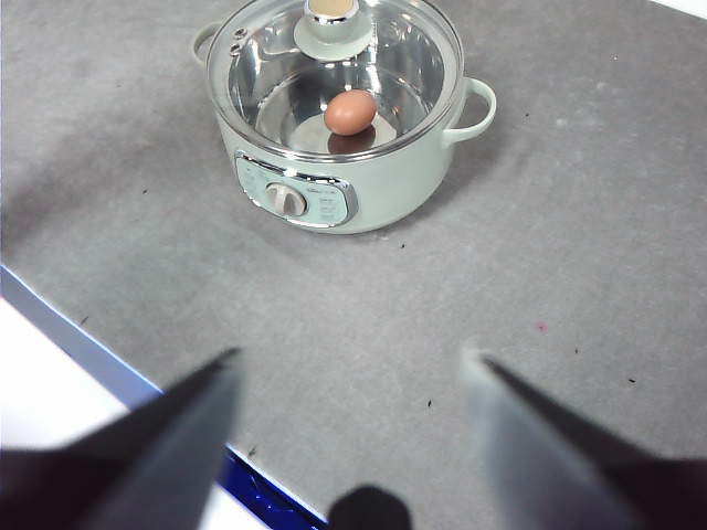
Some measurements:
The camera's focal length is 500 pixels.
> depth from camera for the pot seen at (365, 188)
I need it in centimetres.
44 cm
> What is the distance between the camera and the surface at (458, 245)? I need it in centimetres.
52 cm
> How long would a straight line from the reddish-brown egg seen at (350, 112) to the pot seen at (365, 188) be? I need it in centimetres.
11 cm
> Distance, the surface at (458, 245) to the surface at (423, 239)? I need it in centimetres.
4 cm
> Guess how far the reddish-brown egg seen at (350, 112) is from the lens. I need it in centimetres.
51 cm
